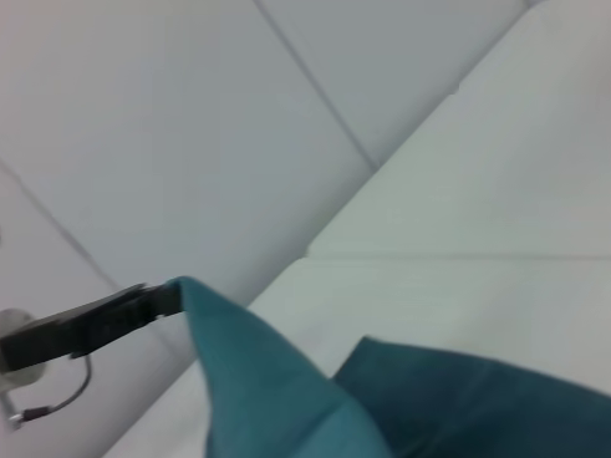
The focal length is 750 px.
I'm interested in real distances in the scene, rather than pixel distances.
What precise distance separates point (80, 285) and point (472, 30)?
2.259ft

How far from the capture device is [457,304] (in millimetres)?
656

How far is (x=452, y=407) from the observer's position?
51.9cm

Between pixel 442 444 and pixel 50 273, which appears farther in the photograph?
pixel 50 273

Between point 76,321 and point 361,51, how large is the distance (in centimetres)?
65.7

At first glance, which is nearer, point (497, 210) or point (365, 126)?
point (497, 210)

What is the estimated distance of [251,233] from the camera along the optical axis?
39.73 inches

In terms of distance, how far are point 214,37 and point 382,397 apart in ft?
1.83

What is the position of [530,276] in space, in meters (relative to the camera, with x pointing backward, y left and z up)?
(-0.616, -0.184, -0.039)

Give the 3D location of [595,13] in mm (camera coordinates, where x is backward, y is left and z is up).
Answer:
(-1011, -384, 286)

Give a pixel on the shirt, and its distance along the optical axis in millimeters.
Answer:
(400, 434), 542 millimeters

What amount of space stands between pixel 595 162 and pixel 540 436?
32.7cm

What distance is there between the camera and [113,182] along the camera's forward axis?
0.92 m

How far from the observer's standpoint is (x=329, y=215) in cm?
106.3

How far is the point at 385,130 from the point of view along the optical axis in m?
1.10

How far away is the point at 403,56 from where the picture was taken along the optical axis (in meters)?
1.10

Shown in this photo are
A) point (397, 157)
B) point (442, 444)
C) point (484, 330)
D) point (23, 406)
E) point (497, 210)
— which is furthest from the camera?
point (397, 157)

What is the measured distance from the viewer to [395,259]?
2.637 ft
